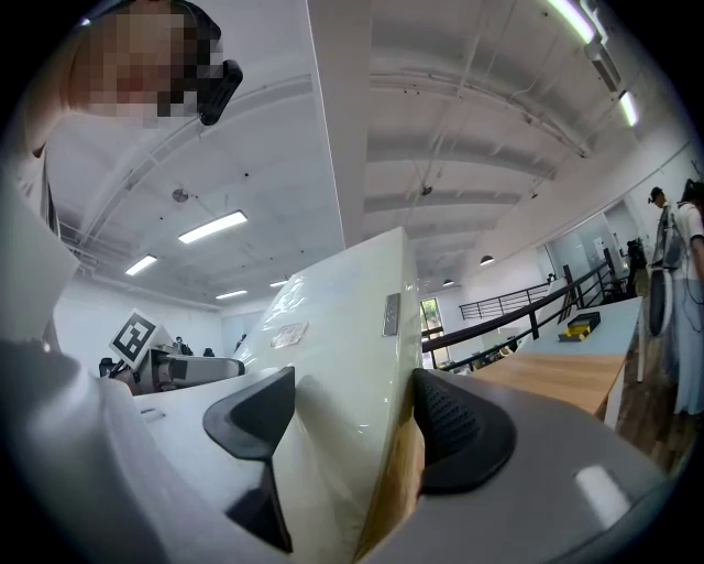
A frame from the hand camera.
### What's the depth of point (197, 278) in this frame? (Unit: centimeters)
About 448.3 centimeters

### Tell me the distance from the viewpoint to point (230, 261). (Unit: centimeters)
About 426.3 centimeters

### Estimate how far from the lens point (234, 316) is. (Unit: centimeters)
About 564.0 centimeters

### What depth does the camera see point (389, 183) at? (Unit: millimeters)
About 2972 millimeters

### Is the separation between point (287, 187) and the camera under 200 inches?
Yes

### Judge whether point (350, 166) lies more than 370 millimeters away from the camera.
Yes

